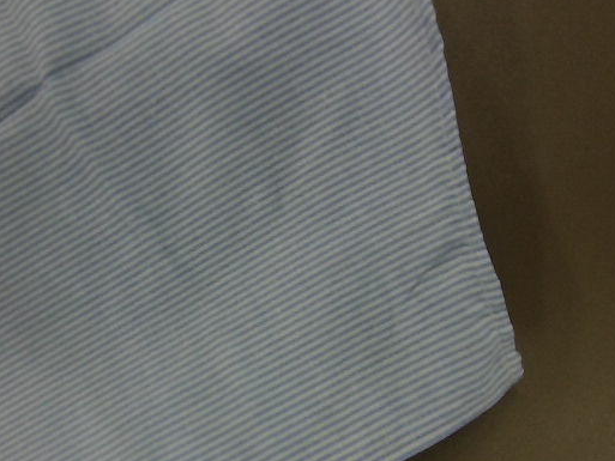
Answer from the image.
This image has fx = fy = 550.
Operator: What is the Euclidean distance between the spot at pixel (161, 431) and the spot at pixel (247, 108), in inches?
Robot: 4.2in
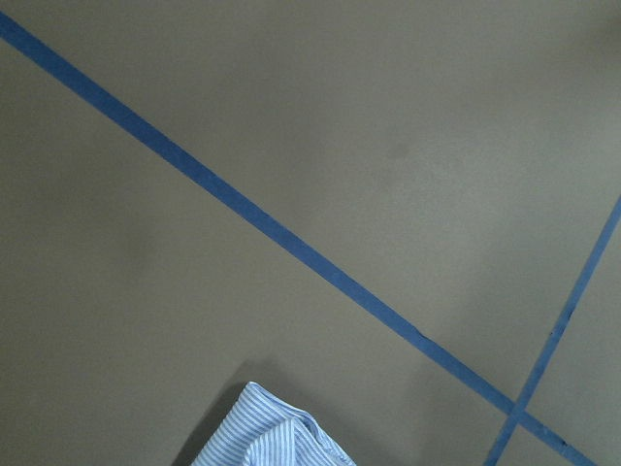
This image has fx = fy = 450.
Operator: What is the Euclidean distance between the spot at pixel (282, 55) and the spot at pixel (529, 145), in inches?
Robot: 7.2in
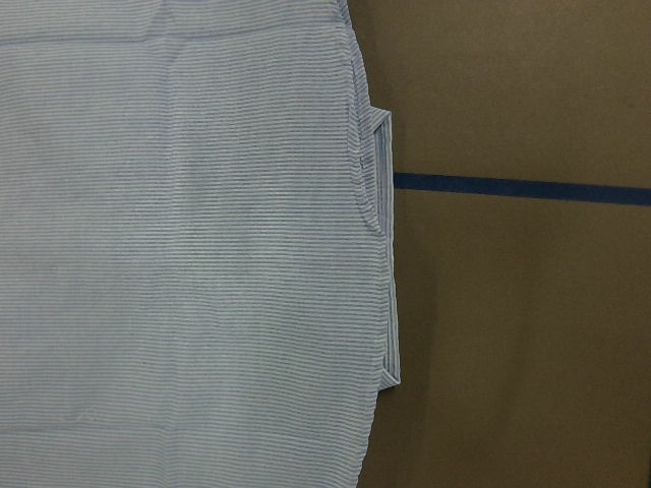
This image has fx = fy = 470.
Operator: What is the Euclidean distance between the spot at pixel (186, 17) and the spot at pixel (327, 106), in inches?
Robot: 4.5in
